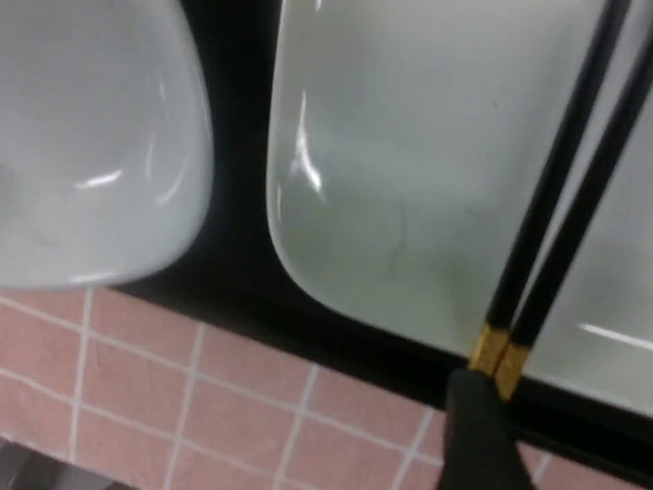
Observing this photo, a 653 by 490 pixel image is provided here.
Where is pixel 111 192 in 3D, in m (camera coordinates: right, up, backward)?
(-0.073, 0.018, -0.215)

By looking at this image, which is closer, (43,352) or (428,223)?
(428,223)

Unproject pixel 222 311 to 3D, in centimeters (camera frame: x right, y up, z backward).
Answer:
(-3.9, -2.5, -23.4)

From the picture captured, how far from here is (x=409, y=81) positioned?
0.180 m

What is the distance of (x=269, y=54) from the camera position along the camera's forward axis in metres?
0.190

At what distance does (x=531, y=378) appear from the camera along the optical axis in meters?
0.218

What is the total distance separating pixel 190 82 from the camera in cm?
17.6

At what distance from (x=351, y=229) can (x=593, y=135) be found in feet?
0.252

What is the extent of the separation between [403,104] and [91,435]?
21.6 cm

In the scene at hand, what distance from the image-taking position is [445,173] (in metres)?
0.189

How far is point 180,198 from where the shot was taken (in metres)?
0.191

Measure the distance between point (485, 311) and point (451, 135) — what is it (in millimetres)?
59

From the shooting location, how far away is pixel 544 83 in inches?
6.72

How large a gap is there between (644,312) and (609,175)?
0.160 ft

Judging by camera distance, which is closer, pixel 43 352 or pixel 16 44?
pixel 16 44

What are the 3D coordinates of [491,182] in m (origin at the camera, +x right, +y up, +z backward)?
(0.050, 0.019, -0.186)

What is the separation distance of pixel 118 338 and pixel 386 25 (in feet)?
0.556

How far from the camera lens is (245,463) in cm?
27.8

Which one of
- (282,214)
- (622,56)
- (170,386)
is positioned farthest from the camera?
(170,386)

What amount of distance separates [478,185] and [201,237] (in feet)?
0.330

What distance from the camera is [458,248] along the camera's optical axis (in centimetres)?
19.7

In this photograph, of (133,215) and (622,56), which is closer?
(622,56)

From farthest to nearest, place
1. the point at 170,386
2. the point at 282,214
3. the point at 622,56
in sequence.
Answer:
the point at 170,386, the point at 282,214, the point at 622,56
